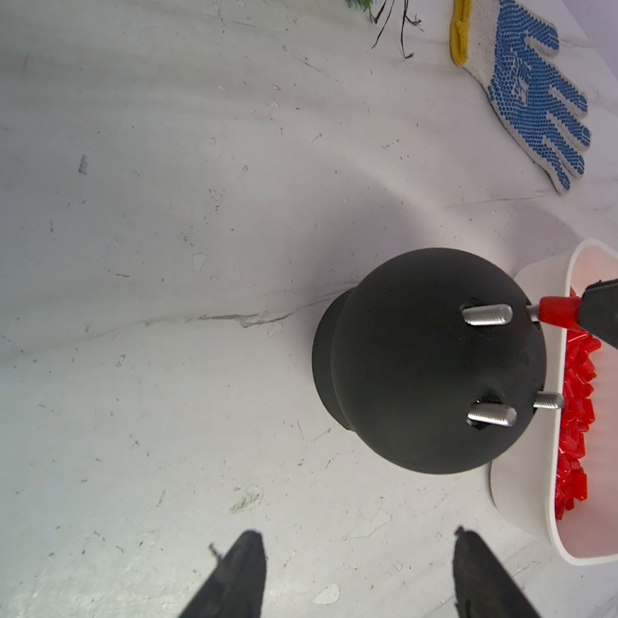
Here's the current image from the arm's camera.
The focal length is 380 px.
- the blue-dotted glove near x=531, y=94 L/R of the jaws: right
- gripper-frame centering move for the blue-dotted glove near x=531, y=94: right 16.7 centimeters, up 11.7 centimeters
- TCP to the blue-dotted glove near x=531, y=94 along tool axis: 38.2 centimeters
